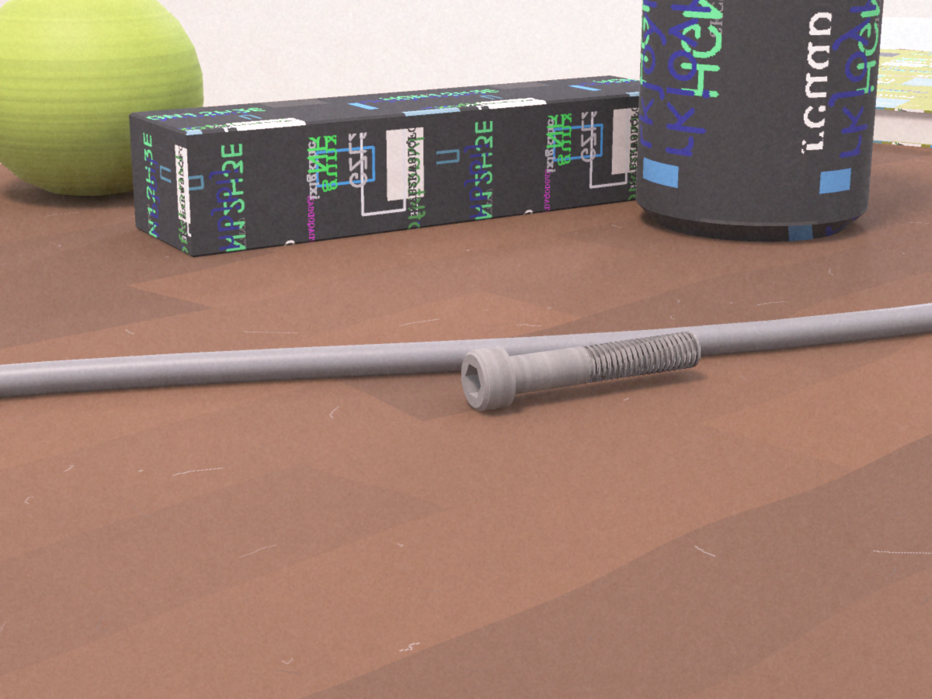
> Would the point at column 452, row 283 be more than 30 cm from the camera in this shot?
yep
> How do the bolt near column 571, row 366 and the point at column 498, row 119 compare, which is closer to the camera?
bolt near column 571, row 366
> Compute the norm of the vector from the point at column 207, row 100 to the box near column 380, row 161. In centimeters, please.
268.3
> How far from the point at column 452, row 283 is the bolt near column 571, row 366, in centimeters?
10.1
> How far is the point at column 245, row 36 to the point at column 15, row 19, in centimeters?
258.7
